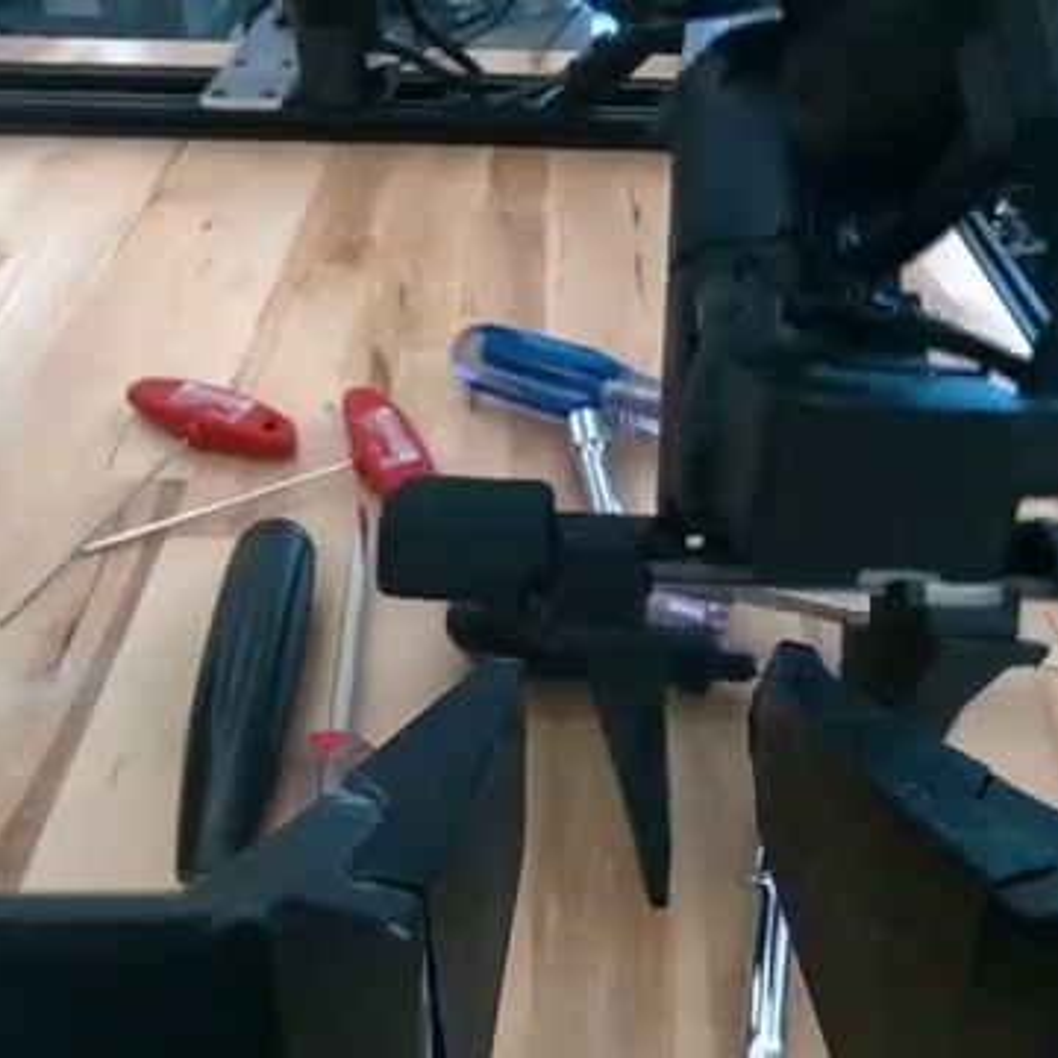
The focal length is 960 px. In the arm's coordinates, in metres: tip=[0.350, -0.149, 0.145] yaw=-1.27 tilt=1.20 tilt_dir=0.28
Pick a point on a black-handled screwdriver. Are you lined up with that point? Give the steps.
Black-handled screwdriver: at (236, 721)
Where the gripper would land if lowered straight down: below the image
Offset right in the image ≈ -0.088 m
Offset up in the image ≈ 0.090 m
Image right, in the arm's axes = (cos(yaw), sin(yaw)) = (cos(-1.27), sin(-1.27)) = (0.296, -0.955)
Image up, in the arm's axes = (-sin(yaw), cos(yaw)) = (0.955, 0.296)
Move = offset right · image right + offset up · image up = -0.088 · (0.296, -0.955) + 0.090 · (0.955, 0.296) = (0.060, 0.111) m
Target = tip + move = (0.350, -0.149) + (0.060, 0.111) = (0.410, -0.038) m
Distance to move = √(0.060² + 0.111²) = 0.126 m
Lined up (within 0.02 m)? 0.126 ≥ 0.02, so no
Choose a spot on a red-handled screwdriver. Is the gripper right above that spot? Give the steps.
Red-handled screwdriver: at (218, 421)
Where the gripper would land if lowered straight down: below the image
Offset right in the image ≈ -0.130 m
Offset up in the image ≈ 0.234 m
Image right, in the arm's axes = (cos(yaw), sin(yaw)) = (cos(-1.27), sin(-1.27)) = (0.296, -0.955)
Image up, in the arm's axes = (-sin(yaw), cos(yaw)) = (0.955, 0.296)
Move = offset right · image right + offset up · image up = -0.130 · (0.296, -0.955) + 0.234 · (0.955, 0.296) = (0.185, 0.193) m
Target = tip + move = (0.350, -0.149) + (0.185, 0.193) = (0.535, 0.044) m
Distance to move = √(0.185² + 0.193²) = 0.267 m
Lined up (within 0.02 m)? 0.267 ≥ 0.02, so no
